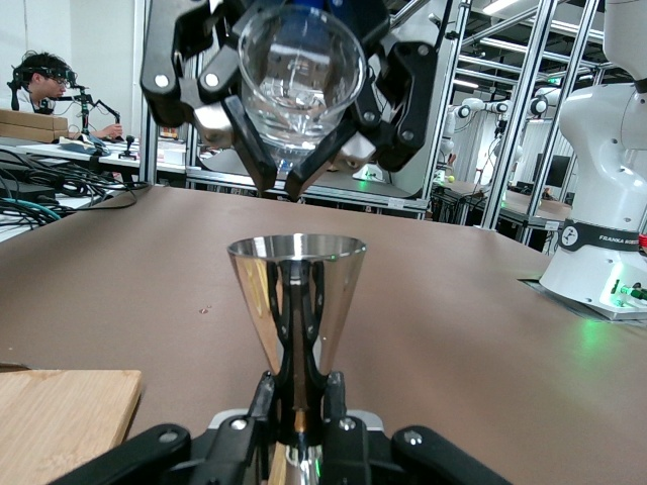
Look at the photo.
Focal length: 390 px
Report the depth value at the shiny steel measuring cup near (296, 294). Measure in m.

Roughly 0.117 m.

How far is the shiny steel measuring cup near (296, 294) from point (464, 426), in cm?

They're about 29.7 cm apart.

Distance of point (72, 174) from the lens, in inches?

The depth is 38.9 in.

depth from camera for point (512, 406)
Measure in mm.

381 mm, roughly.

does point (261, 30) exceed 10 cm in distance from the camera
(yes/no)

Yes.

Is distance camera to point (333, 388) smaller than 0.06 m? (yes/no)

No.

